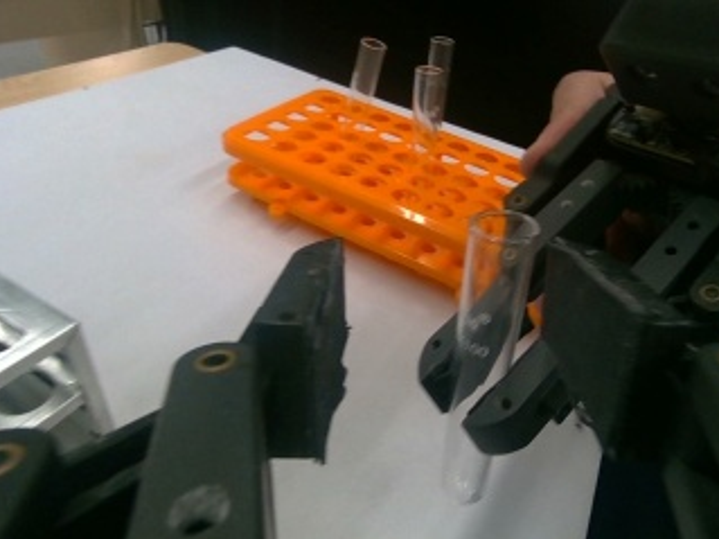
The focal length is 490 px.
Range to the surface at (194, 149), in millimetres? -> Around 403 millimetres
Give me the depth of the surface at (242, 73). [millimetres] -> Around 535 millimetres
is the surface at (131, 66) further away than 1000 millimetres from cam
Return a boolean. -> False
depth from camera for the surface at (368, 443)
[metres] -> Around 0.223 metres
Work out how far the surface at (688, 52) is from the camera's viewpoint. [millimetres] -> Around 112 millimetres
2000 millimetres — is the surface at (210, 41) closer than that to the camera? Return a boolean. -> True
